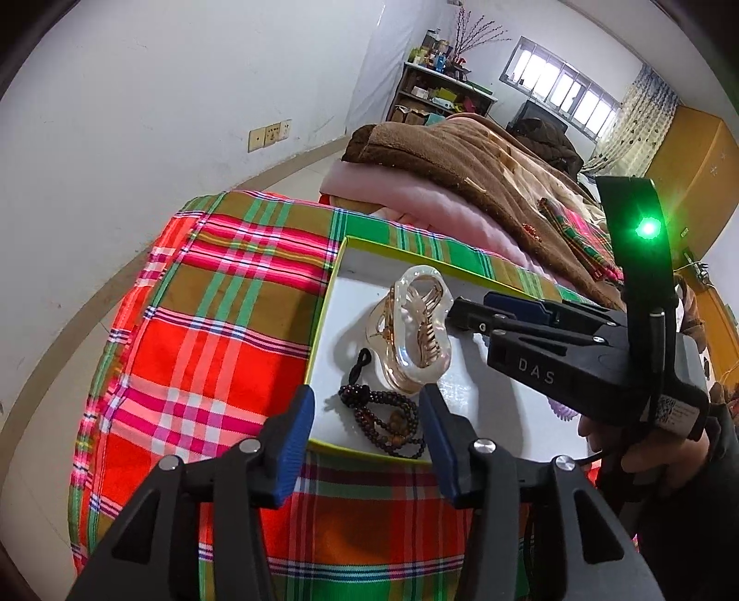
The depth at the point at (402, 338) is 165 millimetres.
Relative to the camera, the point at (222, 137) sits at a depth of 710 millimetres.
The difference in camera distance, the point at (342, 412) minus the point at (560, 365), is 68 millimetres.
The vector from the point at (159, 390) to the point at (222, 137) has a length of 929 millimetres.
Looking through the camera, the point at (199, 446) is about 123 millimetres away.
Between the point at (427, 94) and the point at (159, 390), the one that lies farther from the camera is the point at (427, 94).
